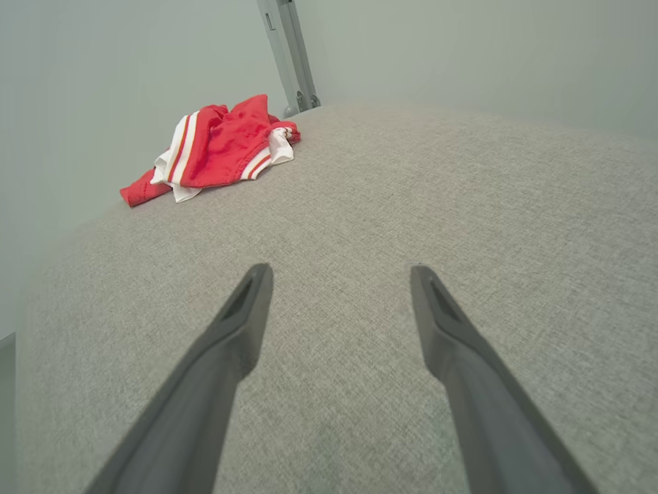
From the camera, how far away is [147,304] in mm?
241

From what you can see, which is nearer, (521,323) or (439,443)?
(439,443)

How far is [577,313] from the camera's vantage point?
0.15 metres

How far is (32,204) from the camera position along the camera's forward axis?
2.181 feet

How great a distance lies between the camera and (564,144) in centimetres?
26.7

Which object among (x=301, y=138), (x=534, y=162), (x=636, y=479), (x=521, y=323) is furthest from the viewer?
(x=301, y=138)

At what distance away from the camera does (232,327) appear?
0.08m

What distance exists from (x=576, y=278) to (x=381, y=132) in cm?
24.5

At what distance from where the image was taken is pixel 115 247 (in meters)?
0.32

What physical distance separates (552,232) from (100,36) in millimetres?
816

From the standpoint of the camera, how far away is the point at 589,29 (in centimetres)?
45.9

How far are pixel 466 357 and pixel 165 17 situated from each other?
2.845ft

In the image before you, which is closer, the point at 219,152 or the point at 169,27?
the point at 219,152

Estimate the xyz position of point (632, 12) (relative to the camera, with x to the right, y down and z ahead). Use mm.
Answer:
(381, -295, 416)

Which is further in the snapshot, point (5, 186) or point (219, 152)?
point (5, 186)

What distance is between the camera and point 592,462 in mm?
109

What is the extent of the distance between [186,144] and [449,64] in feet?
1.73

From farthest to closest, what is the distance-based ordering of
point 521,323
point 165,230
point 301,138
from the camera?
point 301,138 → point 165,230 → point 521,323

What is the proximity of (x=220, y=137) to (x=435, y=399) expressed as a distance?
12.87 inches

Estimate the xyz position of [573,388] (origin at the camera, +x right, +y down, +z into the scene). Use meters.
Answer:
(0.091, 0.053, 0.127)

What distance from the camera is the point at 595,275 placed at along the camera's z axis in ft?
0.53

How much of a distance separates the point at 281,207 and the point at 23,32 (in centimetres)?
66.1

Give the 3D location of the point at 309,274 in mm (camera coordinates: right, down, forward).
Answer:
(-12, 17, 213)
